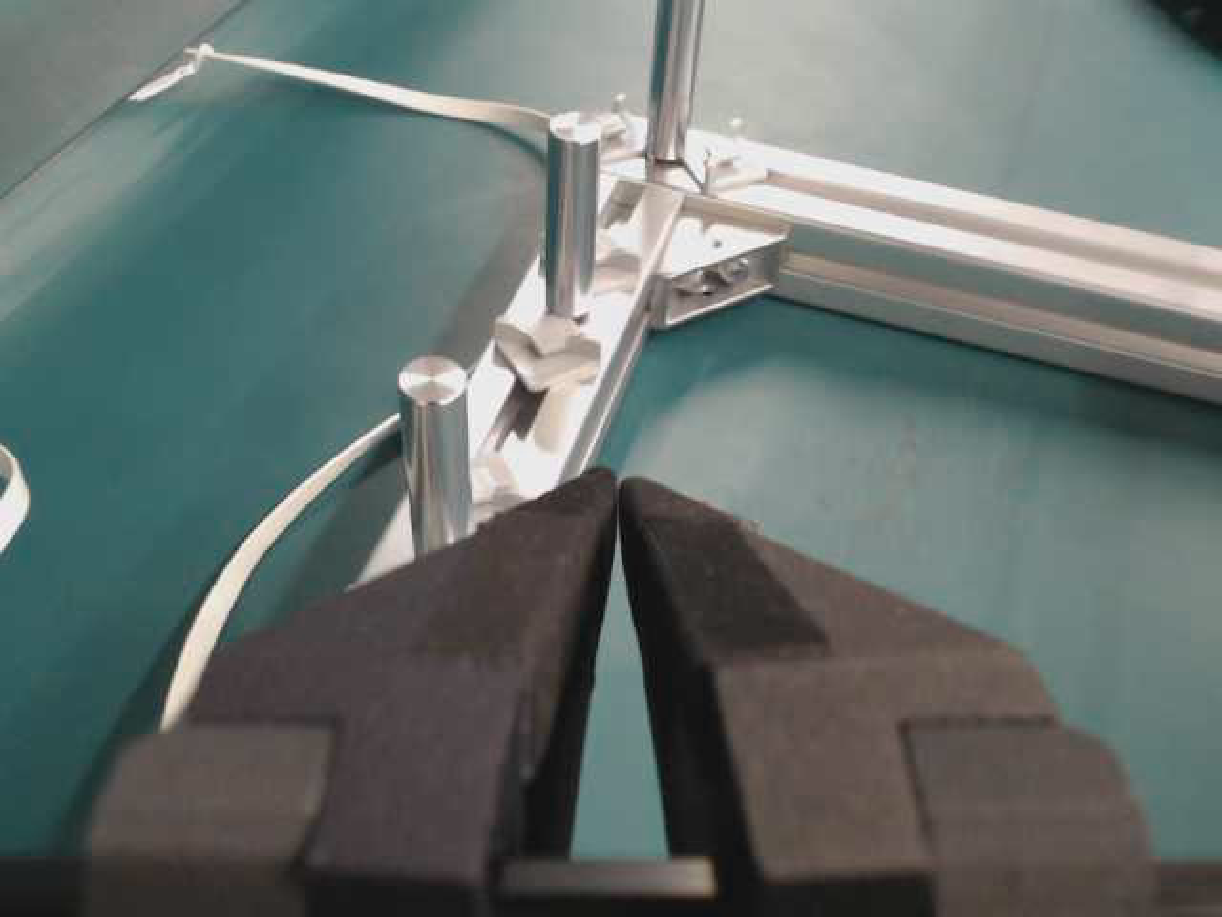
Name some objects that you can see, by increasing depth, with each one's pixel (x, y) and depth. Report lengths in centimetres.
1. silver metal cylinder: [432, 388]; 20.2 cm
2. silver metal cylinder: [575, 140]; 25.1 cm
3. aluminum profile rail: [520, 440]; 26.2 cm
4. silver metal cylinder: [678, 29]; 30.1 cm
5. aluminum profile rail: [1045, 285]; 31.0 cm

